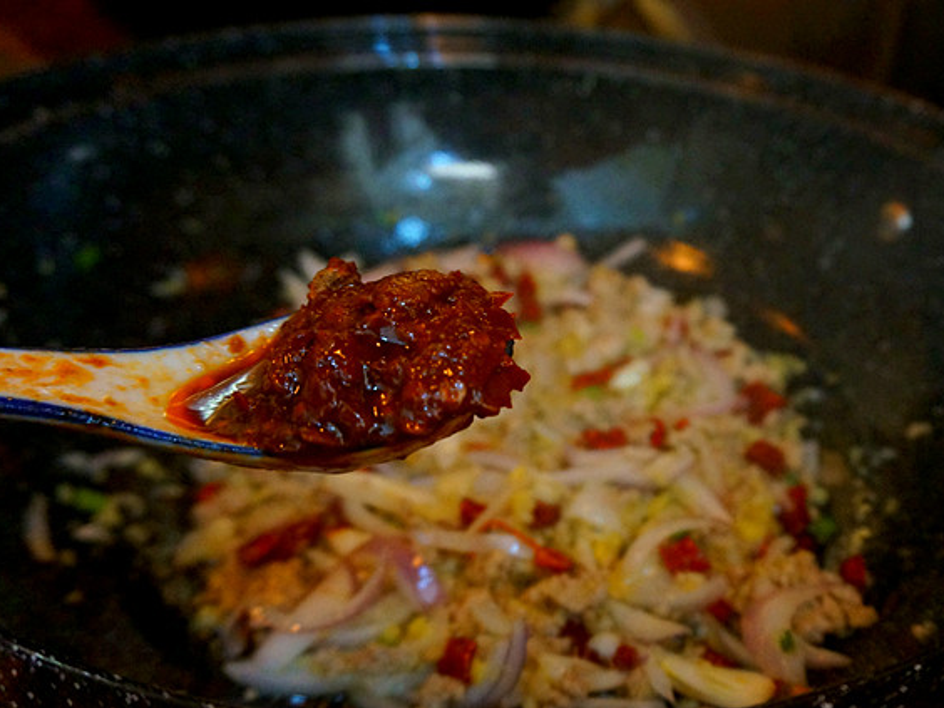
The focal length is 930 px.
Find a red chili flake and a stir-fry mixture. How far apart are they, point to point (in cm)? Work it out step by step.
Red chili flake: pixel (282, 541), depth ≈ 23.8 cm
Stir-fry mixture: pixel (549, 531), depth ≈ 23.9 cm
Offset in the image plane ≈ 6.8 cm
Depth offset = 23.9 − 23.8 = 0.1 cm
Distance = √(offset in the image plane² + depth offset²) = √(6.8² + 0.1²) = 6.8 cm
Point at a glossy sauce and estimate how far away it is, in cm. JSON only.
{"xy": [369, 367], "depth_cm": 17.7}
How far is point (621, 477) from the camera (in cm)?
24.8
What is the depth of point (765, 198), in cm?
30.3
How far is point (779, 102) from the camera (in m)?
0.291
